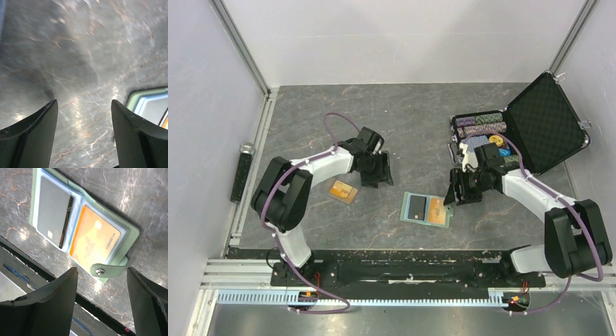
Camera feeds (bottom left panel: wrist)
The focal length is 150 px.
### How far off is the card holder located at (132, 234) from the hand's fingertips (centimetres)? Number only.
4.8

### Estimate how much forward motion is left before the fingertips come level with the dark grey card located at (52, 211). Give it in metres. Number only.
0.085

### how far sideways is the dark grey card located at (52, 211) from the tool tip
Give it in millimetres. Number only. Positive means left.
+66

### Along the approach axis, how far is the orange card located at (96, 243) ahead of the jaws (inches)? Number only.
1.7

